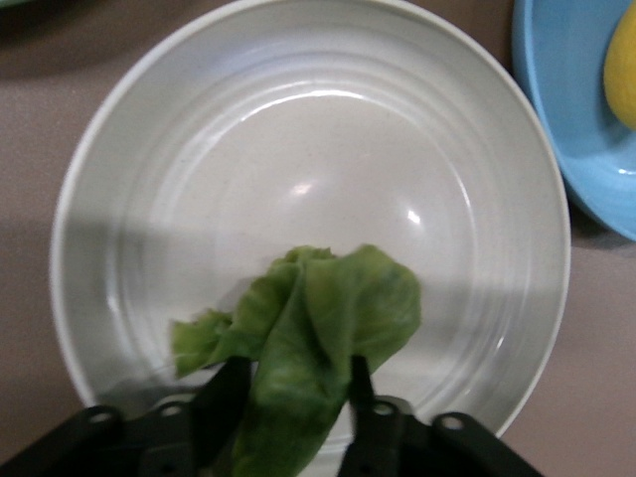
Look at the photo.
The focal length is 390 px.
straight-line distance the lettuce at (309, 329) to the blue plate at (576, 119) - 16 centimeters.
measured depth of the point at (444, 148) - 16 centimeters.
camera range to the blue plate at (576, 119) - 18 centimeters.
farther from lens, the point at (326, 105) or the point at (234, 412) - The point at (326, 105).
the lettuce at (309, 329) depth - 13 centimeters.
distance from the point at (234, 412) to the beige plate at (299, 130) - 11 centimeters.
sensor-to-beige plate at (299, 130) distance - 15 centimeters.
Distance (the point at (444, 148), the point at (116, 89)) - 12 centimeters.
